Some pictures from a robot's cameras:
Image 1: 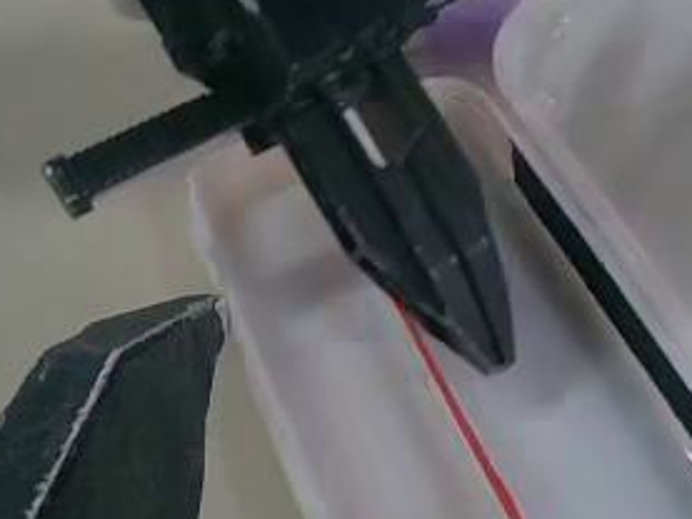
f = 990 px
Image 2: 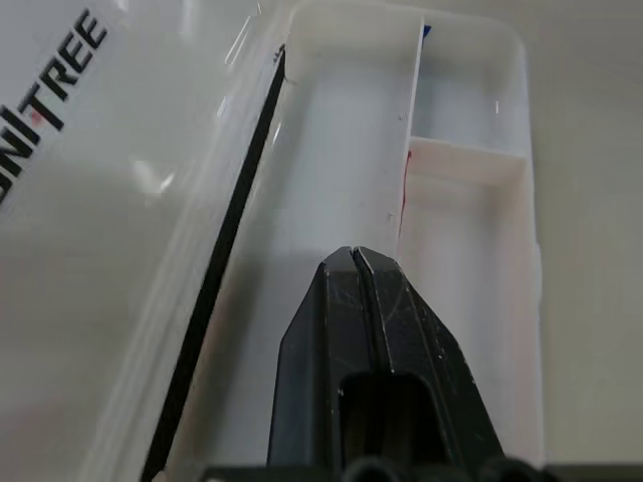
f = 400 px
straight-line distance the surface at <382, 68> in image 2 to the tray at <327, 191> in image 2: 0.06 meters
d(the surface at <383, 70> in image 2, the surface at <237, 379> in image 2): 0.12 meters
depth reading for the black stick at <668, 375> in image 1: 0.22 meters
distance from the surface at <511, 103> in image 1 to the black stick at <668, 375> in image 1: 0.09 meters
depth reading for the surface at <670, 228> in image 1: 0.23 meters
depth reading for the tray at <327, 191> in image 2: 0.13 meters
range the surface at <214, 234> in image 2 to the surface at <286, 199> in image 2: 0.03 meters
